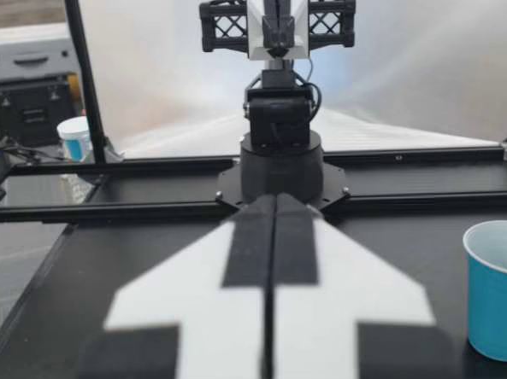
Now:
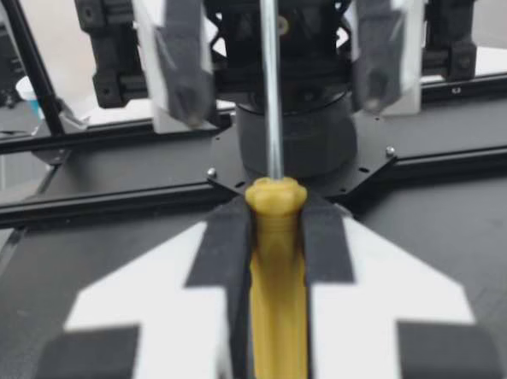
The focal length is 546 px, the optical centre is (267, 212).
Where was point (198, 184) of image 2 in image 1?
[208, 202]
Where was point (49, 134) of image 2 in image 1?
[93, 162]
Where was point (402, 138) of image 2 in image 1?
[355, 184]
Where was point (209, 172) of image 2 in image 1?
[217, 193]
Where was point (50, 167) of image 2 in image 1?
[93, 186]
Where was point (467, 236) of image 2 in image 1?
[392, 245]
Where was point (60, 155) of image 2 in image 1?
[100, 178]
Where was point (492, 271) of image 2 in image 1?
[405, 265]
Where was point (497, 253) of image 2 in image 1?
[409, 256]
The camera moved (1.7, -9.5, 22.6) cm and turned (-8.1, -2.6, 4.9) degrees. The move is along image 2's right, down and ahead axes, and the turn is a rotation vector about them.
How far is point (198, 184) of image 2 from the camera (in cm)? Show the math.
Same point in image 1: (208, 202)
Lens distortion: small
Corrected for the turn = (208, 202) rotated by (8.1, 2.6, -4.9) degrees = (228, 128)
Parallax in y = 128 - 184 = -56 px
Pixels from centre = 128 - 212 = -84 px
Depth = (focal length * move down - pixels from centre * move ahead) / parallax = (546 * (-9.5) - (-84) * 22.6) / (-56) = (-5187 - (-1898.4)) / (-56) = -3288.6 / (-56) = 58.7 cm
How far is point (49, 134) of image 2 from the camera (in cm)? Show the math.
Same point in image 1: (93, 162)
Lens distortion: small
Corrected for the turn = (93, 162) rotated by (8.1, 2.6, -4.9) degrees = (110, 98)
Parallax in x = 110 - 49 = 61 px
Pixels from centre = 110 - 267 = -157 px
Depth = (focal length * move right - pixels from centre * move ahead) / parallax = (546 * 1.7 - (-157) * 22.6) / 61 = (928.2 - (-3548.2)) / 61 = 4476.4 / 61 = 73.4 cm
